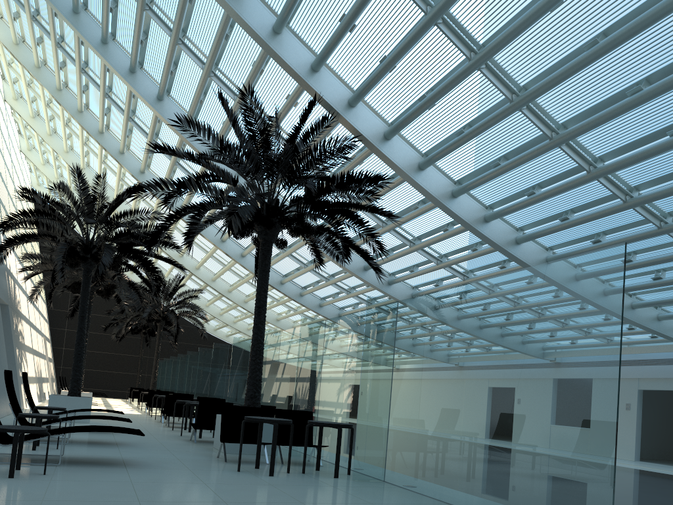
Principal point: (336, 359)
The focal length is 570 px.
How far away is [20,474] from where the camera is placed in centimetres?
635

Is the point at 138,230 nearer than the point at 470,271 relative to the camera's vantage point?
Yes

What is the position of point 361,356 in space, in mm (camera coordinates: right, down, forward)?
(406, -51, 9444)

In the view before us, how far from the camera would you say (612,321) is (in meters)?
4.90

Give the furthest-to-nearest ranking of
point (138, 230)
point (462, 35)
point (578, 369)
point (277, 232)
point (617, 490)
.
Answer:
point (138, 230) > point (277, 232) > point (617, 490) > point (462, 35) > point (578, 369)

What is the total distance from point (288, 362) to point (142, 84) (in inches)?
361

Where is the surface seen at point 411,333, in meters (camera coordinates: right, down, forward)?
(1.05, -0.36, 8.00)

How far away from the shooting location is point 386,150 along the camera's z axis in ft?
38.4

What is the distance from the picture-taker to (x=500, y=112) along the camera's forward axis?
9.60 metres

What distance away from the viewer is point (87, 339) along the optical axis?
20.5m

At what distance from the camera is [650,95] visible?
26.2 feet

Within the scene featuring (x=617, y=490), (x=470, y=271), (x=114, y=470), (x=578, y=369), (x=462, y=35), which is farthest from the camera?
(x=470, y=271)

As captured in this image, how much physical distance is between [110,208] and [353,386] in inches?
359

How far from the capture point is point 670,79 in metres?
7.66

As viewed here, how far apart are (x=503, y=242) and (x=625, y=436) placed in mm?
9394

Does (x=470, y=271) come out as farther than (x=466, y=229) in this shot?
Yes

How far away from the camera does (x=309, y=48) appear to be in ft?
36.9

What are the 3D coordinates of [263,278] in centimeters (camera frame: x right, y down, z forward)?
(-143, -157, 1116)

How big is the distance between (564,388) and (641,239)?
733cm

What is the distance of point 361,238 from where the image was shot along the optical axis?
16.5 meters

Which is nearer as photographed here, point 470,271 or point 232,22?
point 232,22

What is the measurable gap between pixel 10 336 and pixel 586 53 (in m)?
17.2

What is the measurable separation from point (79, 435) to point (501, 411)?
859cm
